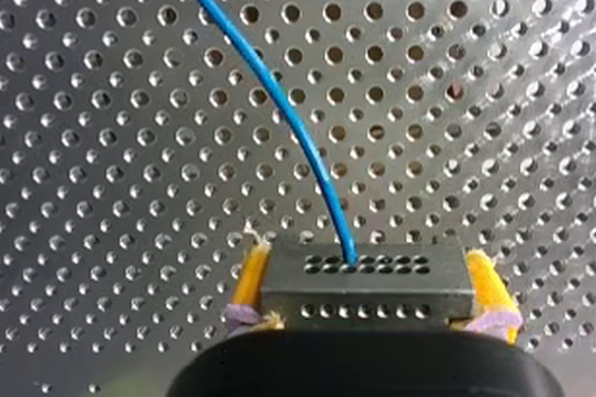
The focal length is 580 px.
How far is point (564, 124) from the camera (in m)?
0.300
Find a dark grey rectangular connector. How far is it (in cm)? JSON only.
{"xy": [405, 291], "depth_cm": 11.1}
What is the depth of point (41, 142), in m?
0.310
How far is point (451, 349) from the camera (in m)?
0.081
